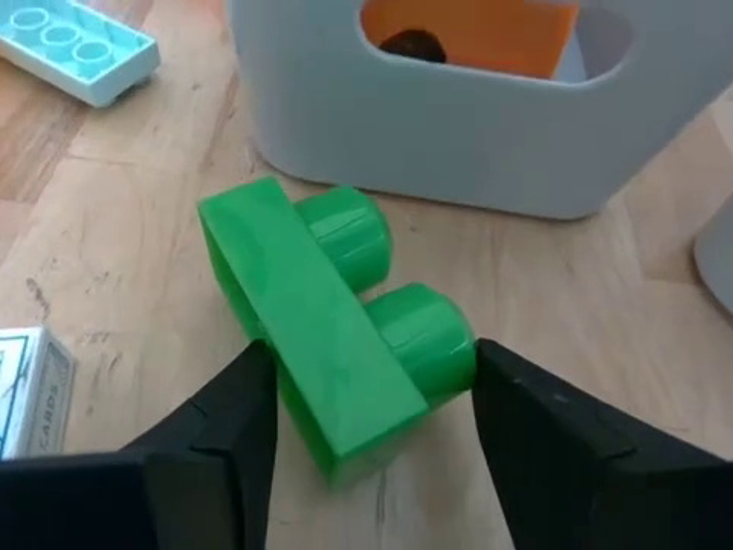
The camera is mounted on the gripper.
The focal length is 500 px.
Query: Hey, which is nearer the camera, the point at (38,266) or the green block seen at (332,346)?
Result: That would be the green block seen at (332,346).
